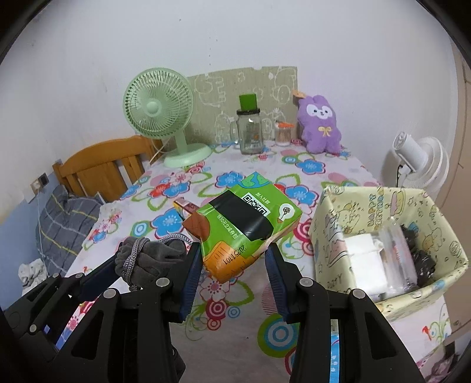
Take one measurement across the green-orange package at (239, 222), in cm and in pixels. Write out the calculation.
Physical size ~ 4.9 cm
Edge pixels: (219, 195), (263, 252)
Size in the image = sqrt((263 - 219)**2 + (252 - 195)**2) = 72 px
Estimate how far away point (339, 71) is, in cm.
44.4
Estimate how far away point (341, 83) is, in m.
0.473
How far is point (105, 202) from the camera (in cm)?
88.7
